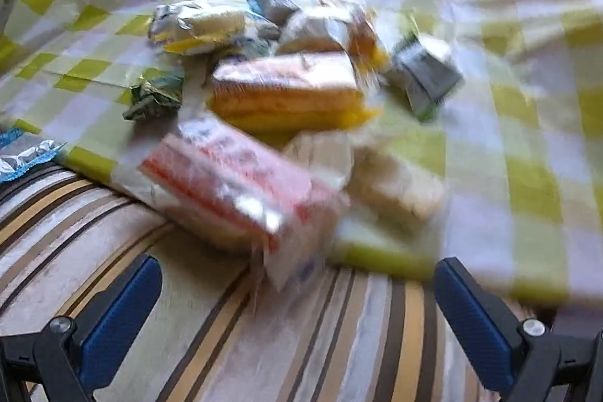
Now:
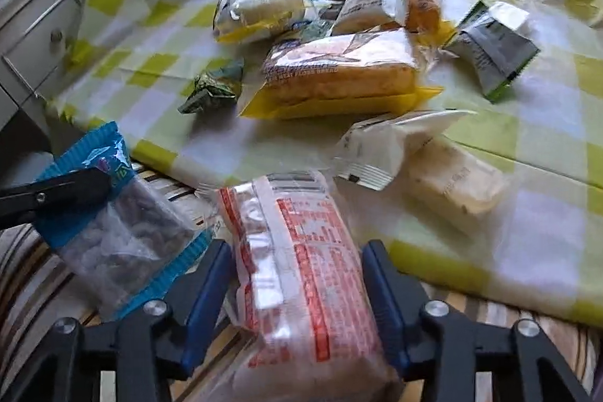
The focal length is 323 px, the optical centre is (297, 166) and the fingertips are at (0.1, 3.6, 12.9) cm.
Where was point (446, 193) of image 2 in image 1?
[396, 200]
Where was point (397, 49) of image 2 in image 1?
[342, 73]
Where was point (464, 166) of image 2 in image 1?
[410, 176]
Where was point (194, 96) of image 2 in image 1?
[139, 102]
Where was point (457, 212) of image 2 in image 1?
[406, 215]
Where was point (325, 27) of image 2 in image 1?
[267, 46]
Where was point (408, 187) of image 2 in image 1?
[359, 195]
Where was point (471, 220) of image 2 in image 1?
[419, 221]
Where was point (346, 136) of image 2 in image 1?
[294, 149]
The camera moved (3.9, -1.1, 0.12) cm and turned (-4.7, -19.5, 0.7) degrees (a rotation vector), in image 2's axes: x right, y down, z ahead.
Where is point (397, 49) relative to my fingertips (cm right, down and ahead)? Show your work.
Same point in image 1: (342, 73)
Lens distortion: too large to triangulate
Estimated depth ≈ 18.8 cm
Right of the camera ≈ 6.4 cm
Down from the camera ≈ -7.4 cm
Offset = (right, down, depth) - fingertips = (6.4, -7.4, 18.8) - (0.1, 3.6, 12.9) = (6.3, -11.0, 5.9) cm
Between the fingers? no
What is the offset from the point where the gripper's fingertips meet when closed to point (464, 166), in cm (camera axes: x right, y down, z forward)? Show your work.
Same point in image 1: (410, 176)
Lens distortion: too large to triangulate
Estimated depth ≈ 15.3 cm
Right of the camera ≈ 8.8 cm
Down from the camera ≈ 0.0 cm
Offset = (right, down, depth) - fingertips = (8.8, 0.0, 15.3) - (0.1, 3.6, 12.9) = (8.7, -3.6, 2.4) cm
Between the fingers? no
